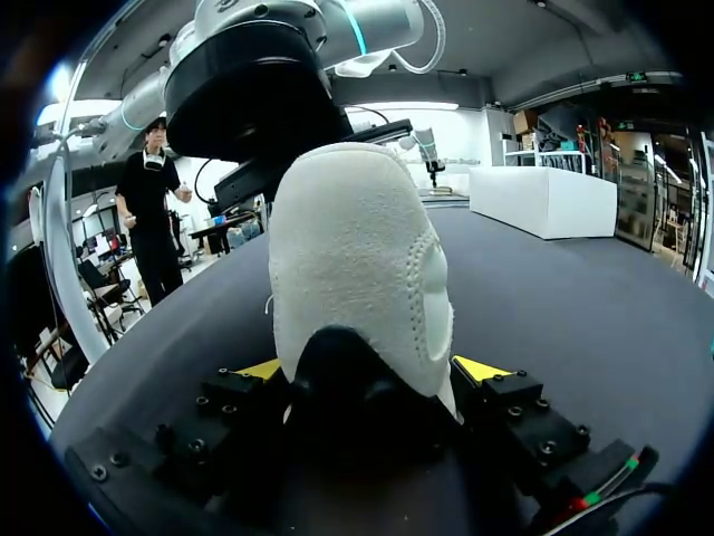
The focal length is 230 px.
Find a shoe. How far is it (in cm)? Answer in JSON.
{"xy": [350, 258], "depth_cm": 7.0}
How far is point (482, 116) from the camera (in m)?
3.796
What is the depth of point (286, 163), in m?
0.110
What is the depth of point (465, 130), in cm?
394.0
